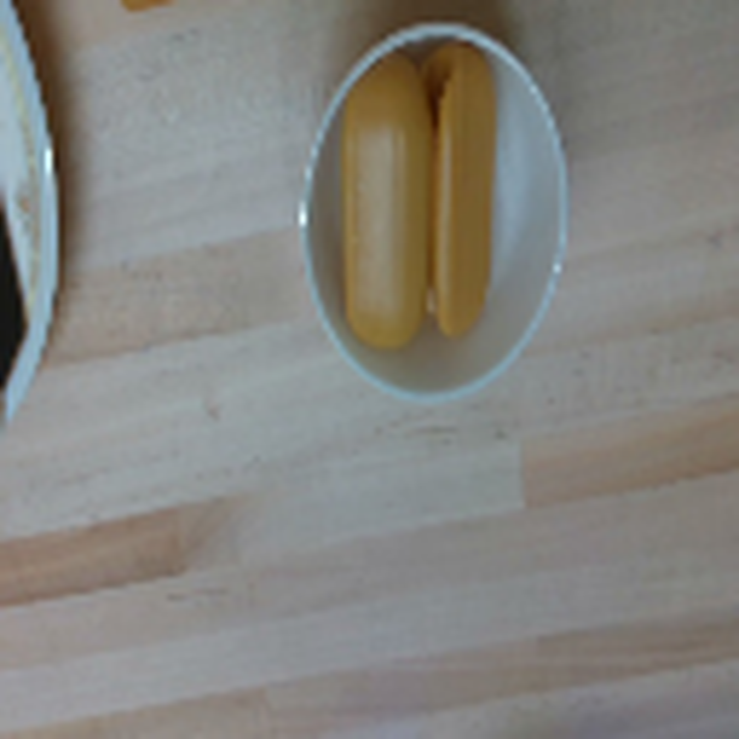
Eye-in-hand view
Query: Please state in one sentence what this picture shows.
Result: The picture shows a white oval container holding two elongated yellowish-orange objects, viewed from above on a wooden surface.
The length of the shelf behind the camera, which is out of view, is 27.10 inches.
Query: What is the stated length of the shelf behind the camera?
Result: 27.10 inches
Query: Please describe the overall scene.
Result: A light wooden surface made of joined strips fills most of the view. Near the top, a white container with a thin rim holds two long, rounded, yellowish-orange pieces lying side by side. At the left edge, part of a pale, curved-rimmed dish with something dark on it is visible.
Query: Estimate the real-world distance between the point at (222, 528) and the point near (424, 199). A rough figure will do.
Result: 8 inches
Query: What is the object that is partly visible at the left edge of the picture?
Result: A pale dish with a curved rim
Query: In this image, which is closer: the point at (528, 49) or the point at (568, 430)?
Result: The point at (528, 49)
